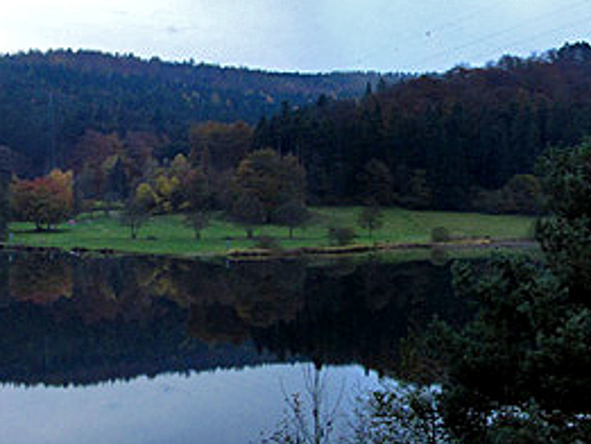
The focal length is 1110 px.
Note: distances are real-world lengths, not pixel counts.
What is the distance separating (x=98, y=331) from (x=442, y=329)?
33514 millimetres

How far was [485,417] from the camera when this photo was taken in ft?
62.3

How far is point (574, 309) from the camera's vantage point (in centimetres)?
1785

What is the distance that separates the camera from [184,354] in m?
43.7

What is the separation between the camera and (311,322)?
167ft

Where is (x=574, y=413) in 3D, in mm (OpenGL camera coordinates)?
(3986, -2917, -18474)

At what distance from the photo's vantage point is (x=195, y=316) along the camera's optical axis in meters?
55.1

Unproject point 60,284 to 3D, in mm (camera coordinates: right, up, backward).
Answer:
(-15020, -4022, -70654)

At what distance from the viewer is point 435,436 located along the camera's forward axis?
1953 cm

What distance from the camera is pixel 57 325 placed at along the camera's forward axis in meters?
52.1

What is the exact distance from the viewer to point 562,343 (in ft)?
57.0

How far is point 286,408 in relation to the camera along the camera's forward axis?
30934mm

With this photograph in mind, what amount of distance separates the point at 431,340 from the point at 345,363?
68.6 feet

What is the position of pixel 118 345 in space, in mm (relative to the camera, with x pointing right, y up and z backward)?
(-7348, -5213, -46502)
